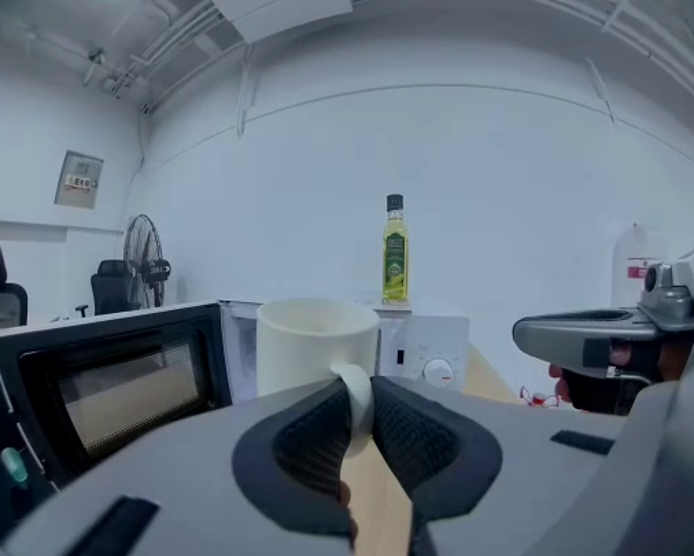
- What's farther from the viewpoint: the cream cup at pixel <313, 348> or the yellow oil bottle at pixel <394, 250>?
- The yellow oil bottle is the farther one.
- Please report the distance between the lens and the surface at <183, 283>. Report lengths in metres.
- 1.41 m from the camera.
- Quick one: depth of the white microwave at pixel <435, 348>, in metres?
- Roughly 0.26 m from the viewpoint.
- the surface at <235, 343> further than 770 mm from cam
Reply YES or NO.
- NO
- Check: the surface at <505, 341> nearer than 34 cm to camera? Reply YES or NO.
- NO
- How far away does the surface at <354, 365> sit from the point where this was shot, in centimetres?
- Somewhere near 11 cm.
